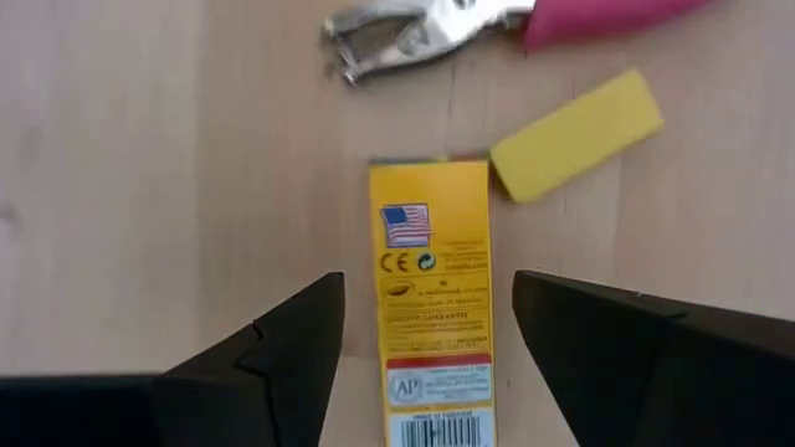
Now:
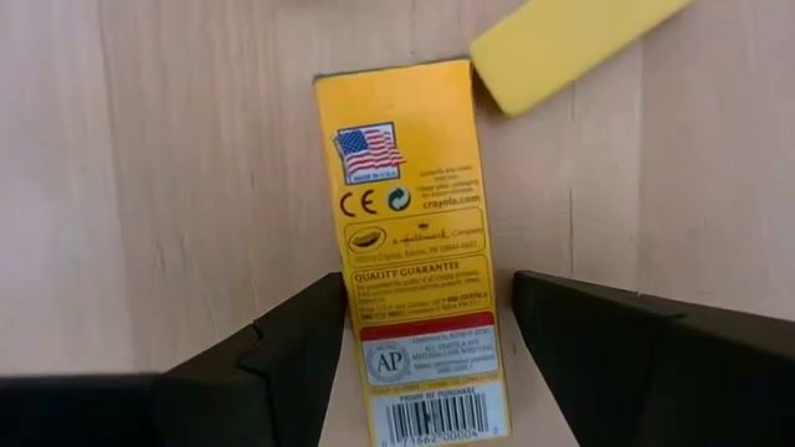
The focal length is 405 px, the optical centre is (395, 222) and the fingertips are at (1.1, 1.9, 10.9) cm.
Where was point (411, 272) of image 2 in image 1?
[430, 318]
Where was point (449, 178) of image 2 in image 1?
[466, 248]
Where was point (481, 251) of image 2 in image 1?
[485, 305]
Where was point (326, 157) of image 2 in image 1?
[373, 224]
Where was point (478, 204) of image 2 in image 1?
[486, 269]
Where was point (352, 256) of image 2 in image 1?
[386, 302]
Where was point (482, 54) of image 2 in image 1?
[500, 155]
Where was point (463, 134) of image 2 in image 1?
[479, 217]
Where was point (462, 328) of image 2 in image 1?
[466, 364]
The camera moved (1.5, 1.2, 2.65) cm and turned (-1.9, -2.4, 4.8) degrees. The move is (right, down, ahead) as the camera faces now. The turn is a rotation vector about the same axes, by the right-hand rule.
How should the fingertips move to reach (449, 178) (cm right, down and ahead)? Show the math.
Same point in image 1: (466, 248)
Lens distortion: small
Corrected for the turn = (466, 248) rotated by (1.9, 2.4, -4.8) degrees = (485, 228)
Shift in y = 228 - 178 = 50 px
Pixels from centre = 228 - 222 = 6 px
Depth = (focal length · move down - pixels from centre · move ahead) / shift = (405 · 1.2 - 6 · 2.65) / 50 = (486 - 15.9) / 50 = 470.1 / 50 = 9.4 cm
Right of the camera = (x - centre x) · depth / focal length = (449 - 395) · 9.4 / 405 = 1.3 cm
Down from the camera = (y - centre y) · depth / focal length = (178 - 222) · 9.4 / 405 = -1.0 cm
From the fingertips = (right, down, depth) - fingertips = (1.3, -1.0, 9.4) - (1.1, 1.9, 10.9) = (0.2, -2.9, -1.5) cm
Is that point where the fingertips would close? no
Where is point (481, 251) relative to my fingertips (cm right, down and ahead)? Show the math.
Same point in image 1: (485, 305)
Lens distortion: small
Corrected for the turn = (485, 305) rotated by (1.9, 2.4, -4.8) degrees = (509, 283)
Shift in y = 283 - 251 = 32 px
Pixels from centre = 283 - 222 = 61 px
Depth = (focal length · move down - pixels from centre · move ahead) / shift = (405 · 1.2 - 61 · 2.65) / 32 = (486 - 161.65) / 32 = 324.35 / 32 = 10.1 cm
Right of the camera = (x - centre x) · depth / focal length = (481 - 395) · 10.1 / 405 = 2.1 cm
Down from the camera = (y - centre y) · depth / focal length = (251 - 222) · 10.1 / 405 = 0.7 cm
From the fingertips = (right, down, depth) - fingertips = (2.1, 0.7, 10.1) - (1.1, 1.9, 10.9) = (1.0, -1.2, -0.8) cm
Is that point where the fingertips would close? maybe
